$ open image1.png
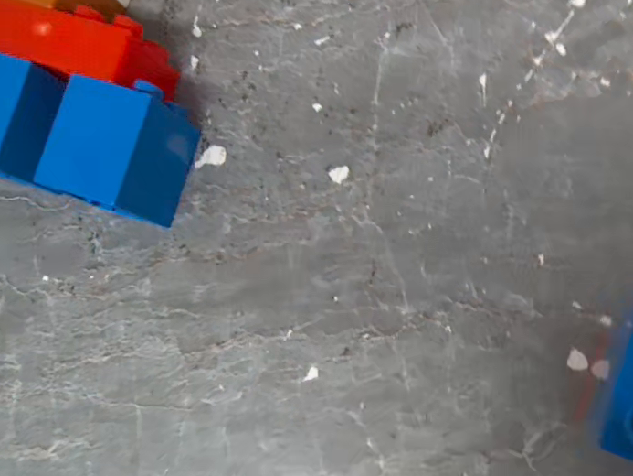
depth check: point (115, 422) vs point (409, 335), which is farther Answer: point (115, 422)
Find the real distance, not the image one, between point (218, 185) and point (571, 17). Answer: approximately 151 millimetres
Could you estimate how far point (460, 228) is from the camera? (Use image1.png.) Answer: approximately 227 millimetres
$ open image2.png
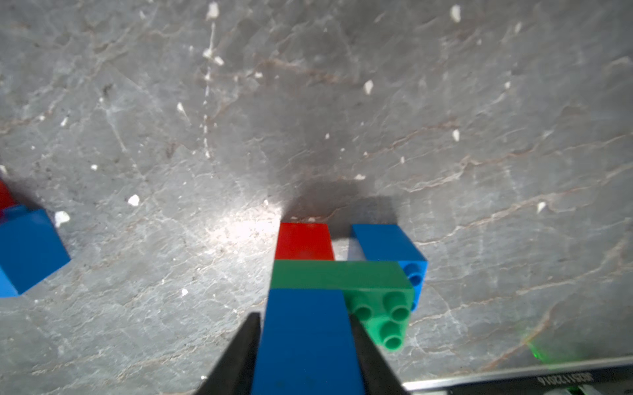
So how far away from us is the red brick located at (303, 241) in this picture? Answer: approximately 126 millimetres
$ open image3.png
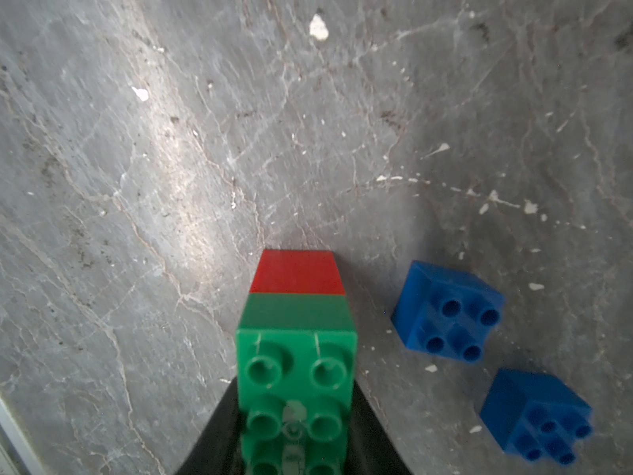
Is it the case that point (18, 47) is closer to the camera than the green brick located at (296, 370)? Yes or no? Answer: no
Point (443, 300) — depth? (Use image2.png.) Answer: approximately 172 millimetres
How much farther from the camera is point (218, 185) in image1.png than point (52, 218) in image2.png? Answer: 121 millimetres
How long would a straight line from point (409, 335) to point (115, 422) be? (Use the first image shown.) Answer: approximately 115 millimetres
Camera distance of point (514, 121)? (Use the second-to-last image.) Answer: approximately 128 millimetres
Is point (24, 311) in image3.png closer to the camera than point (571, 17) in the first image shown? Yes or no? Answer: yes
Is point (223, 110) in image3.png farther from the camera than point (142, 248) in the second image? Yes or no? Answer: no
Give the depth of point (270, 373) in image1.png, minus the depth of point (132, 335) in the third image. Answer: 113 millimetres
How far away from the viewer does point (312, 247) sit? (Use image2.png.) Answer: approximately 120 millimetres
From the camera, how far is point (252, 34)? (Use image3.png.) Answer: approximately 98 millimetres
